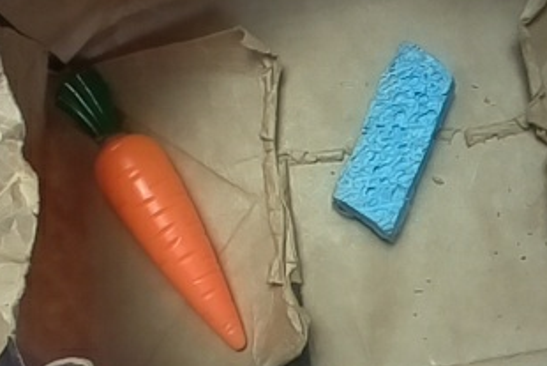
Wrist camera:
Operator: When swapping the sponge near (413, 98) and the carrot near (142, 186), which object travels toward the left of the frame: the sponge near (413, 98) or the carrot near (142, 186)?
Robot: The sponge
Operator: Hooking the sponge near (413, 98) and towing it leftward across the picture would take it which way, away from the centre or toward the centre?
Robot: Toward the centre
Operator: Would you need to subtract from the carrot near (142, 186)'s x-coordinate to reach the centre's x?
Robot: No
